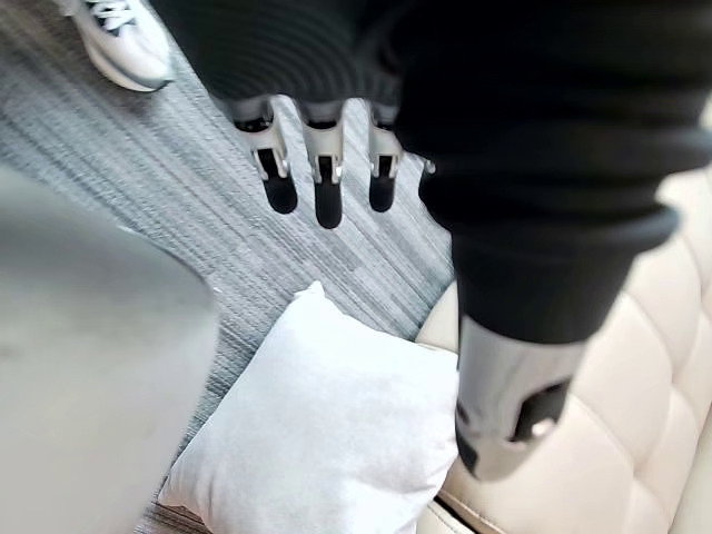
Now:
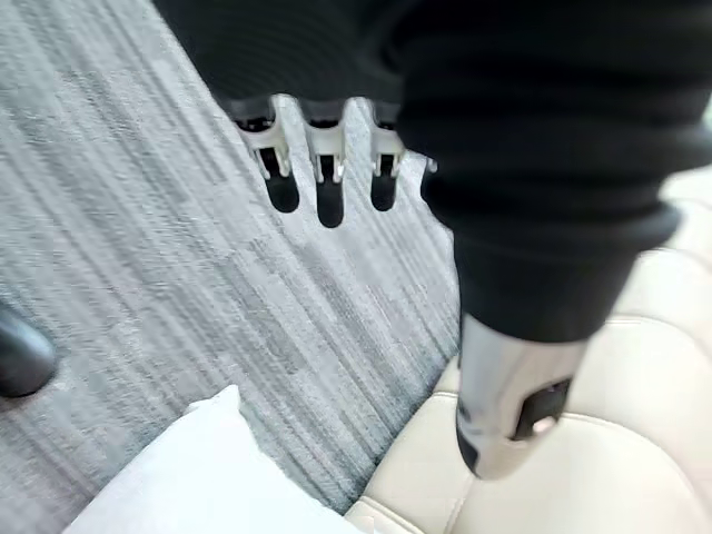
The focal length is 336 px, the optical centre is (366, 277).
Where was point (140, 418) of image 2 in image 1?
[267, 305]
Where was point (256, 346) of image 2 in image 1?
[326, 254]
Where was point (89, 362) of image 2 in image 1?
[229, 273]
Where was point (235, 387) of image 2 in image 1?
[319, 282]
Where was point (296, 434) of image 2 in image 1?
[363, 310]
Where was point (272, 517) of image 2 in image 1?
[367, 340]
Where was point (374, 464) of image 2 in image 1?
[418, 327]
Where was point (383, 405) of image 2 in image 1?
[421, 288]
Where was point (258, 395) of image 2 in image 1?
[333, 286]
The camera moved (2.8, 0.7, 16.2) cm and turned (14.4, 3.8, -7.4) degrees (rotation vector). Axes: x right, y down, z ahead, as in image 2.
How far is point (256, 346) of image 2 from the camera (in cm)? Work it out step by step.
In image 1: (326, 254)
Lens distortion: small
Without the rotation = (326, 254) rotated by (-14.4, -3.8, 7.4) degrees = (300, 333)
Disparity in x = 300 - 256 = 44 px
Pixels from centre = 300 - 366 = -66 px
Depth = (focal length × move right - pixels from centre × move ahead) / disparity = (336 × 2.8 - (-66) × 16.2) / 44 = (940.8 - (-1069.2)) / 44 = 2010 / 44 = 45.7 cm
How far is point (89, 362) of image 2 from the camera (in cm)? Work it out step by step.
In image 1: (229, 273)
Lens distortion: small
Without the rotation = (229, 273) rotated by (-14.4, -3.8, 7.4) degrees = (195, 340)
Disparity in x = 195 - 89 = 106 px
Pixels from centre = 195 - 366 = -171 px
Depth = (focal length × move right - pixels from centre × move ahead) / disparity = (336 × 2.8 - (-171) × 16.2) / 106 = (940.8 - (-2770.2)) / 106 = 3711 / 106 = 35.0 cm
